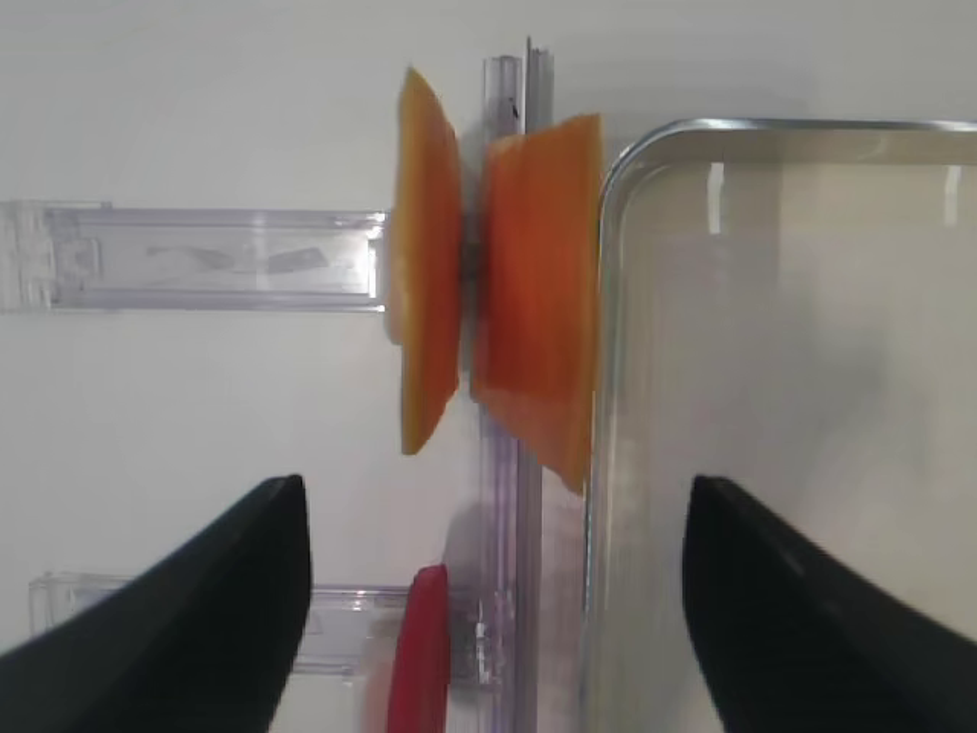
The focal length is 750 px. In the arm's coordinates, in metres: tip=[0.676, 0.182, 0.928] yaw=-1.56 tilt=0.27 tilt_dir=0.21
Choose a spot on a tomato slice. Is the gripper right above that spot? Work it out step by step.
Tomato slice: at (419, 649)
Spot straight below the gripper: (508, 398)
Offset right in the picture ≈ -0.027 m
Offset up in the picture ≈ -0.076 m
Picture right, in the arm's axes = (cos(yaw), sin(yaw)) = (cos(-1.56), sin(-1.56)) = (0.011, -1.000)
Picture up, in the arm's axes = (-sin(yaw), cos(yaw)) = (1.000, 0.011)
Move = offset right × picture right + offset up × picture up = -0.027 × (0.011, -1.000) + (-0.076) × (1.000, 0.011) = (-0.076, 0.026) m
Goal = tip + move = (0.676, 0.182) + (-0.076, 0.026) = (0.600, 0.208) m
Length of the move = √((-0.076)² + 0.026²) = 0.080 m
Lined up (within 0.02 m)? 0.080 ≥ 0.02, so no
